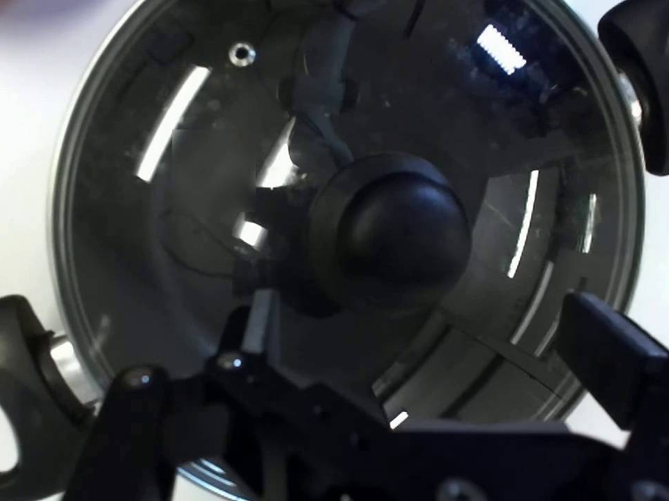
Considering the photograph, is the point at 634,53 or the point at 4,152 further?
the point at 4,152

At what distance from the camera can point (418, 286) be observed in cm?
17.0

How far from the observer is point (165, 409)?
0.331 feet

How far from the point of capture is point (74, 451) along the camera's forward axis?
0.677 ft

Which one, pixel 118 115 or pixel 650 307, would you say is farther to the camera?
pixel 650 307

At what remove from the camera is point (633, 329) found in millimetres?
134

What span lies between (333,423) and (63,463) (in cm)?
16.7

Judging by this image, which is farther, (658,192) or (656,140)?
(658,192)

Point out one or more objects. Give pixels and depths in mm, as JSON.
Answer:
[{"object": "knob", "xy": [408, 233], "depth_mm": 165}]

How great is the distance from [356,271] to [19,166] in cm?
22.5

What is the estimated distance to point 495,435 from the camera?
9.8cm

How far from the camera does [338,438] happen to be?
0.087 m

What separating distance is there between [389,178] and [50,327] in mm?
236

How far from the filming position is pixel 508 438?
97 mm

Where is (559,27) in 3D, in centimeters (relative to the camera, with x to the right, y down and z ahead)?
(9.5, -9.4, 21.8)

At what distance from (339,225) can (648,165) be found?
0.566ft

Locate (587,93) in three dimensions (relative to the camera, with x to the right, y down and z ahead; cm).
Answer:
(11.1, -6.9, 22.8)

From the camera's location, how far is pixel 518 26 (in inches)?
8.78
